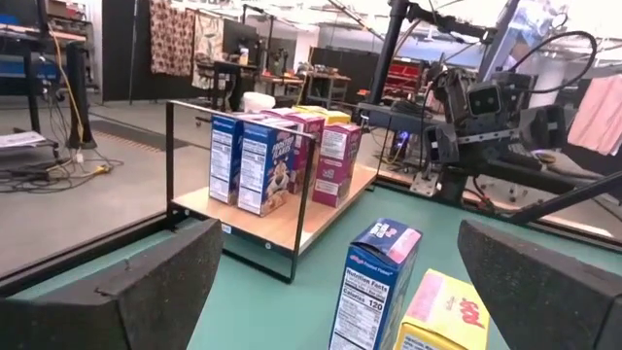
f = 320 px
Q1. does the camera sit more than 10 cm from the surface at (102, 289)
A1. No.

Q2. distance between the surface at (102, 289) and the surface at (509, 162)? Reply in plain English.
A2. The distance of the surface at (102, 289) from the surface at (509, 162) is about 119.0 cm.

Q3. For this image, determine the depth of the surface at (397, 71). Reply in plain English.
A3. Judging by eye, the surface at (397, 71) is 483.3 cm from the camera.

